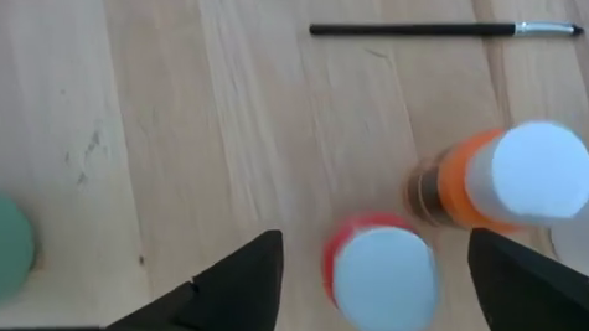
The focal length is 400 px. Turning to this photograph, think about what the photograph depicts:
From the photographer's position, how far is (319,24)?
204 mm

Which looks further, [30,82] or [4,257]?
[30,82]

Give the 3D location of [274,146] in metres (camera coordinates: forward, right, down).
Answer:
(0.199, -0.009, -0.009)

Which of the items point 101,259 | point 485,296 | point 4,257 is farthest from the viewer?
point 101,259

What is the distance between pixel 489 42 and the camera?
0.644 ft

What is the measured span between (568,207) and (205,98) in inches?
6.45

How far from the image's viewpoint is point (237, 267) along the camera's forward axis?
8.2cm

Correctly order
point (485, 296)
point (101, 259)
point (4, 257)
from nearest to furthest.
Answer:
point (485, 296) < point (4, 257) < point (101, 259)

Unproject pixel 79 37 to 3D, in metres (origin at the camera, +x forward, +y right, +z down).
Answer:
(0.213, -0.106, -0.064)

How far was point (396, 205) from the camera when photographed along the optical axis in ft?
0.626

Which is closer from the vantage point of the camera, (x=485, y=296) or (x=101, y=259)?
(x=485, y=296)

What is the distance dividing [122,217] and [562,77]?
0.752 feet

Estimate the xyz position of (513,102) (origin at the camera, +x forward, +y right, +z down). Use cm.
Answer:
(19.2, 11.1, -3.2)

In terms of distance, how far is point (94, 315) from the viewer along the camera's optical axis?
0.643ft

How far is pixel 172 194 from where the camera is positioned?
200 mm

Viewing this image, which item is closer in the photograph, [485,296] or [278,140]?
[485,296]

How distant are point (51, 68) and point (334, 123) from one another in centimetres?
14.3

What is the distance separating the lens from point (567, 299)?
62 millimetres

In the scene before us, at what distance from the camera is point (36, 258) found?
0.659 feet

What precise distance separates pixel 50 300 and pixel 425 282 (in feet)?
0.601

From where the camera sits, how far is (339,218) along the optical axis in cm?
19.2

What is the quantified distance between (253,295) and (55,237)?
0.160 metres

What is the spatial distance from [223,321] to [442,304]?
5.84 inches
